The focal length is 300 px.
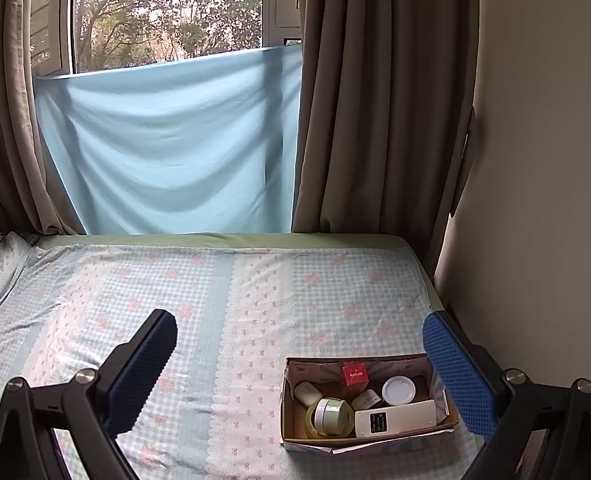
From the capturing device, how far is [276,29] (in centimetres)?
83.2

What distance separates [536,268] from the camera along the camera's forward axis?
535mm

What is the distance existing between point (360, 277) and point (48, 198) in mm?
1266

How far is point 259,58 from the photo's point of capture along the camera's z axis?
885 mm

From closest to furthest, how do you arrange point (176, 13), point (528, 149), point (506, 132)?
point (528, 149) → point (506, 132) → point (176, 13)

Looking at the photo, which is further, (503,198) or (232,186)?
(232,186)

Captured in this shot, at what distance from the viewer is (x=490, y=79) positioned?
0.629 m

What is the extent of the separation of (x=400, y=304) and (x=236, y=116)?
0.846 m

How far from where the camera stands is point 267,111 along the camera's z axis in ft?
3.276

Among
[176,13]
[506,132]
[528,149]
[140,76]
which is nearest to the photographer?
[528,149]

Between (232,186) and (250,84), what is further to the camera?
(232,186)

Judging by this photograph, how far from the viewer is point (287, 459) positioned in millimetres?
451

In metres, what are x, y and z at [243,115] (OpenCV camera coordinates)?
(-0.192, -0.455, 1.003)

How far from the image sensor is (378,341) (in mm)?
670

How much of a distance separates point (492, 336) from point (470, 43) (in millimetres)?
878

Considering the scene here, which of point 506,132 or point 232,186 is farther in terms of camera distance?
point 232,186

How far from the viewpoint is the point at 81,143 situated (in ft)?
3.291

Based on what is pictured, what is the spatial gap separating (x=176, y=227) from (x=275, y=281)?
2.169 feet

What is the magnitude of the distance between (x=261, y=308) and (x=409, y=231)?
645mm

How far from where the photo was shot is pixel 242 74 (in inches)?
35.96

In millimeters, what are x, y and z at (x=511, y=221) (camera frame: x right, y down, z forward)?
(584, -44, 636)

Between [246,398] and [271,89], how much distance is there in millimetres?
960

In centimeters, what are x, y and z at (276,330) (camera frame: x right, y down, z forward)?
(-4.8, 22.5, 70.9)
